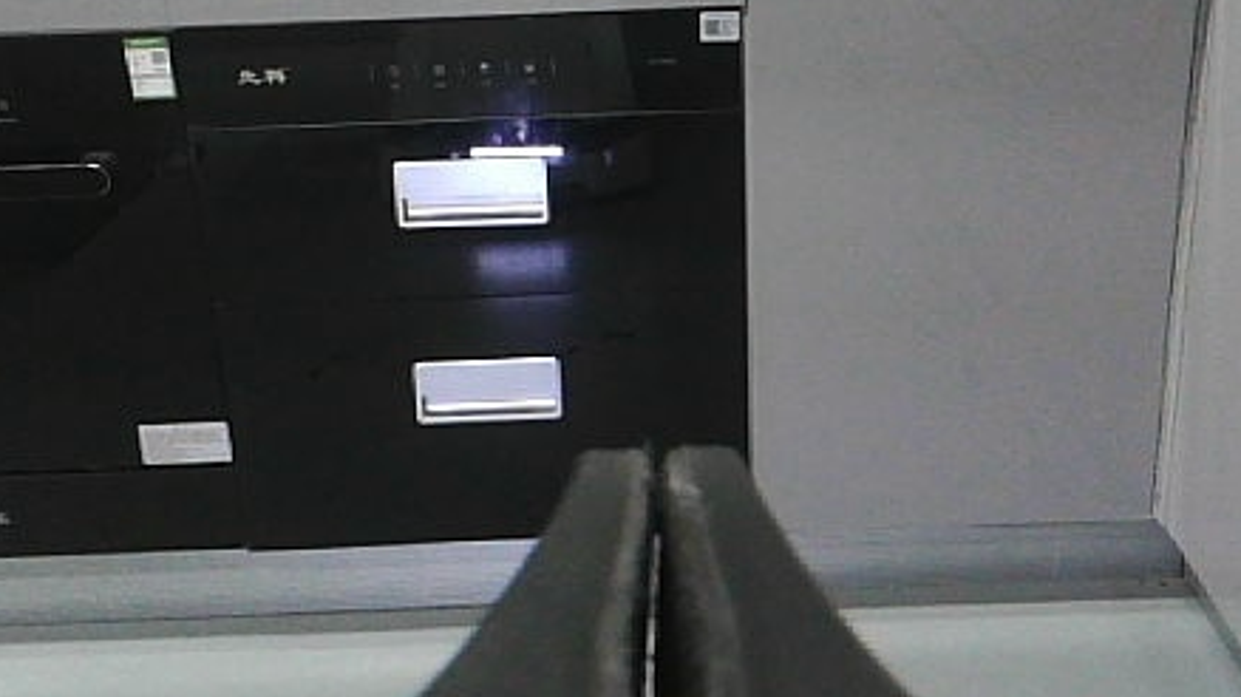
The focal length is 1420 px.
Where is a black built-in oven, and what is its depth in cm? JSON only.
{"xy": [477, 219], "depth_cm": 154.0}
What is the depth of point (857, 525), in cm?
168.6
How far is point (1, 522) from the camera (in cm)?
166.4
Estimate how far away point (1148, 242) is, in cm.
155.0
